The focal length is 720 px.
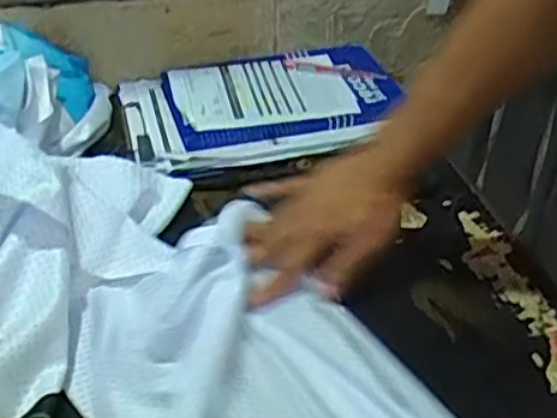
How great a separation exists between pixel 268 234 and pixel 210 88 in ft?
0.970

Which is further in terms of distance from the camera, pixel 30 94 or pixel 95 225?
pixel 30 94

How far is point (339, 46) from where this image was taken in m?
1.018

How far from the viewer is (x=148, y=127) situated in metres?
0.870

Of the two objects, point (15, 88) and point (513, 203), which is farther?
point (513, 203)

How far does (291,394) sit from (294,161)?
320 millimetres

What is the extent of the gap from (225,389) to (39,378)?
0.467 feet

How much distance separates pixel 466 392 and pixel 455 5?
2.073 feet

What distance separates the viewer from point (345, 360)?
1.908 feet

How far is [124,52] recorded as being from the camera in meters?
0.940

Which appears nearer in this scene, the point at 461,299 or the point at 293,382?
the point at 293,382

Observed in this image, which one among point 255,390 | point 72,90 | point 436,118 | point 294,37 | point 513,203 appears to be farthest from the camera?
point 513,203

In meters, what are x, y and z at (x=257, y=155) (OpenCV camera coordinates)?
(-0.024, -0.061, 0.818)

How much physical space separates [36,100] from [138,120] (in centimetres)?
15.5

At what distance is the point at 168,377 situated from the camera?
0.564 metres

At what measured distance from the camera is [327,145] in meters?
0.834

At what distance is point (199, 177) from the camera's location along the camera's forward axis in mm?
787

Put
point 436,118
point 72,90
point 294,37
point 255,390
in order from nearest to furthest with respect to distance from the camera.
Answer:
point 255,390
point 436,118
point 72,90
point 294,37

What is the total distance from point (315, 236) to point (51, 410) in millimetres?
266

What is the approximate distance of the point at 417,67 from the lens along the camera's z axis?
1.058 metres

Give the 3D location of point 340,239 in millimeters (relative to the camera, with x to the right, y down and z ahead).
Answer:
(54, 27, 632)

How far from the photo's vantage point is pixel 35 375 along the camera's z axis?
21.35 inches

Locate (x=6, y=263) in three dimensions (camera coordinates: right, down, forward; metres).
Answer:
(-0.220, 0.044, 0.575)
